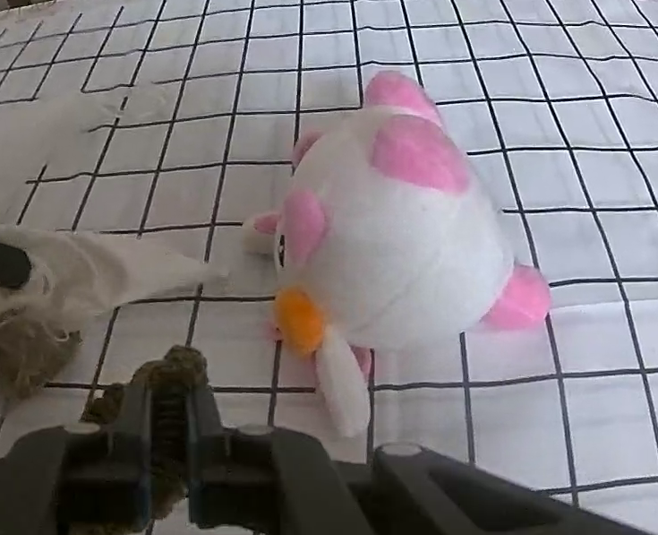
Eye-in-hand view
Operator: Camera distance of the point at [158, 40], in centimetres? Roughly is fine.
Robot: Maybe 47 cm.
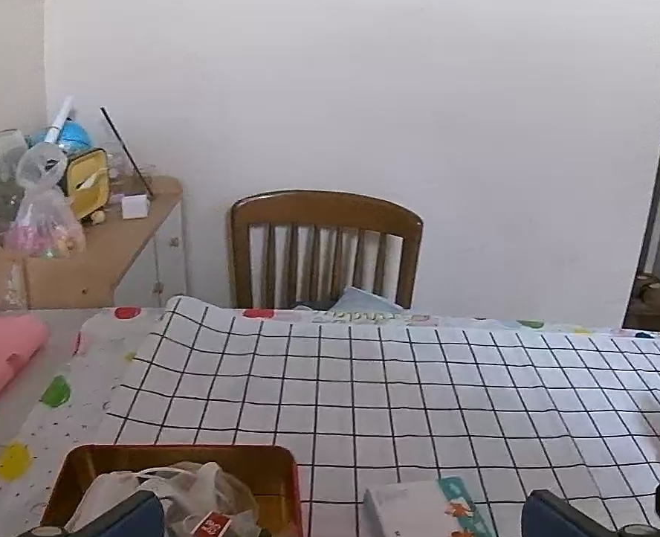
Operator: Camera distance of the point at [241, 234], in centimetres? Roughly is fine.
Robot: Maybe 133 cm.
